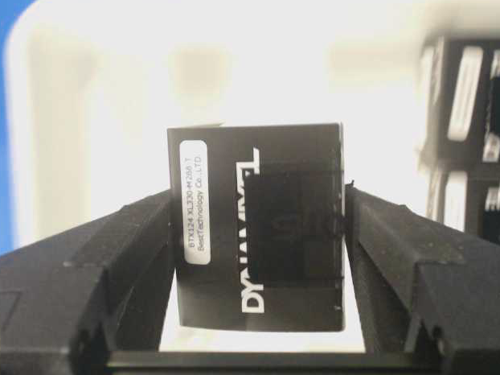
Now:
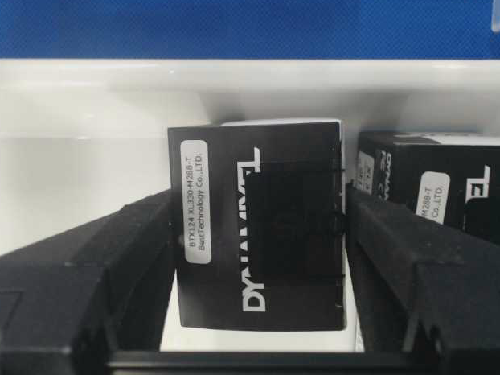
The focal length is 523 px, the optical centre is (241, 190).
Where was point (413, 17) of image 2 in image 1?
out of view
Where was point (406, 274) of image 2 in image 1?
on the gripper
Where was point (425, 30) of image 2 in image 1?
out of view
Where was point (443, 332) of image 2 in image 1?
on the gripper
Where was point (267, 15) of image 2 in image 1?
out of view
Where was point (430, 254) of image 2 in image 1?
on the gripper
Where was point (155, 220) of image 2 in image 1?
on the gripper
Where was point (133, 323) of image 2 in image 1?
on the gripper
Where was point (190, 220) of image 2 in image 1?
moved
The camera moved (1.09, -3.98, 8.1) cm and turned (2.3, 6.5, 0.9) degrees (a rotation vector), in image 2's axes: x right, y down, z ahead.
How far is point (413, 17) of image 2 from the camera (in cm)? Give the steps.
In image 1: out of view, so can't triangulate
Estimated depth ~ 20.3 cm
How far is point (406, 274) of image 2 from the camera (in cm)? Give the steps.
In image 1: it moves with the camera, so can't triangulate
Estimated depth ~ 10.0 cm
